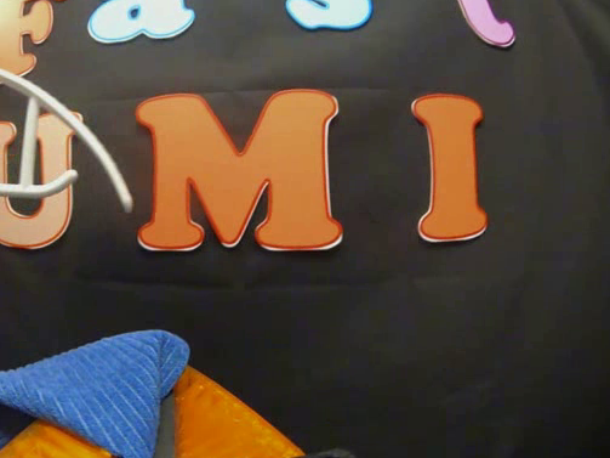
Which of the spot at pixel 180,452 and the spot at pixel 41,153 is at the front, depth-wise?
the spot at pixel 180,452
Estimate the distance from the camera to the spot at pixel 319,123. Report lengths in centimeters.
69.2 centimeters
How far from the spot at pixel 41,153 is the spot at pixel 319,123? Report lengths in centimeters.
56.6 centimeters
Which is nearer to the camera, would you say: the spot at pixel 182,301 or the spot at pixel 137,444?
the spot at pixel 137,444
